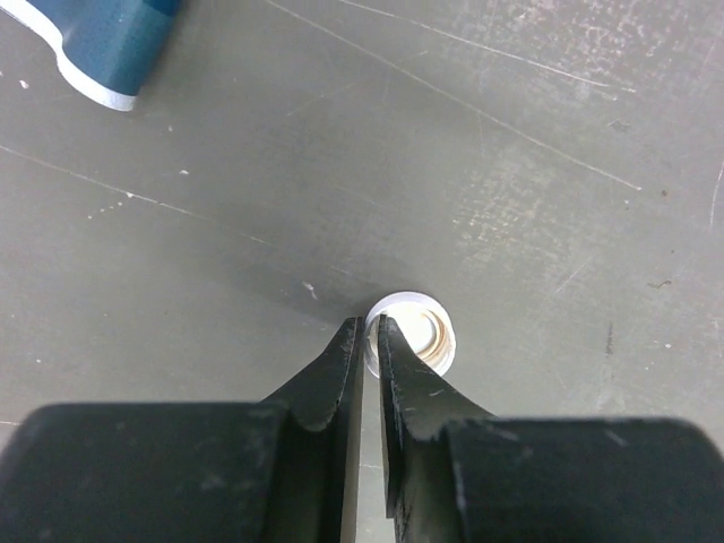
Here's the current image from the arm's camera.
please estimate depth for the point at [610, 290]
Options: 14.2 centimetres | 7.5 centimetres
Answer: 14.2 centimetres
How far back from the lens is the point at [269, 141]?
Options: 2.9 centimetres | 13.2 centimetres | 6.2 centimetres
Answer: 13.2 centimetres
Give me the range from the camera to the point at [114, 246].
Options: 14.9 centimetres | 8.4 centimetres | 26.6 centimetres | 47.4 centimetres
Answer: 14.9 centimetres
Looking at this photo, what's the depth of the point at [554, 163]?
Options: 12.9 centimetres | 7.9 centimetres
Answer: 12.9 centimetres
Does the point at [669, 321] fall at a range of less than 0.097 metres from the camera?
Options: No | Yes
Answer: No
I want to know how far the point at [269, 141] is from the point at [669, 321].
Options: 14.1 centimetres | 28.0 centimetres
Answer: 14.1 centimetres
